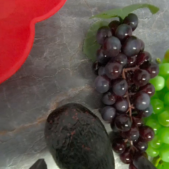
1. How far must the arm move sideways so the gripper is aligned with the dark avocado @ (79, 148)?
Left 7 mm
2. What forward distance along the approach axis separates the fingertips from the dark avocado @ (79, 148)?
5 mm
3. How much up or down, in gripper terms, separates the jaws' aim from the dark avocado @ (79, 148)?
Up 14 mm
